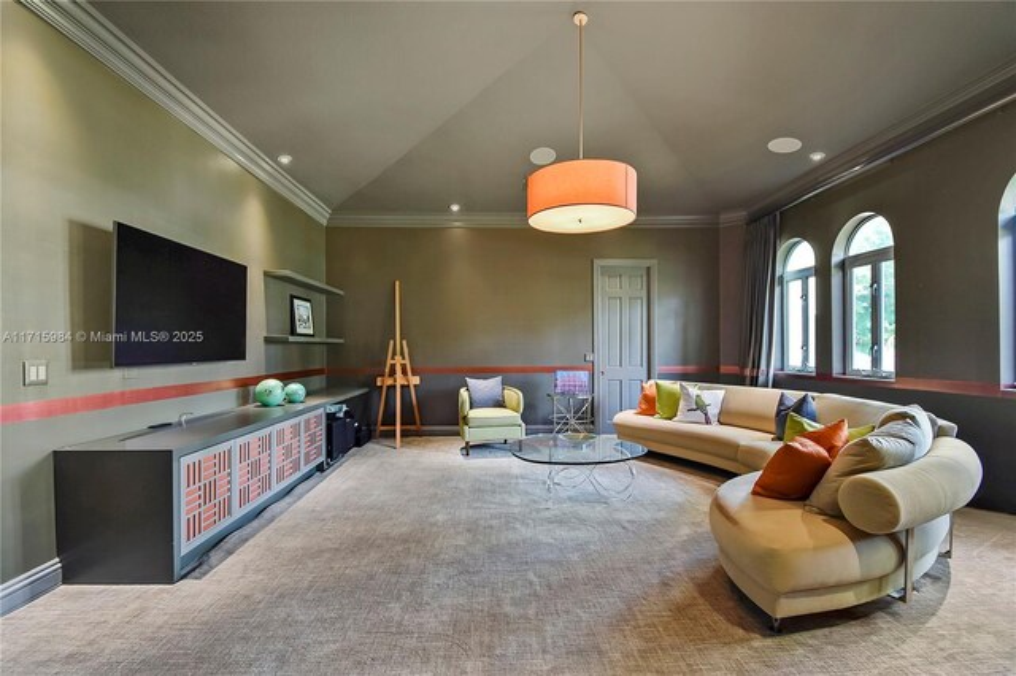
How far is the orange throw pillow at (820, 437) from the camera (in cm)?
277.3
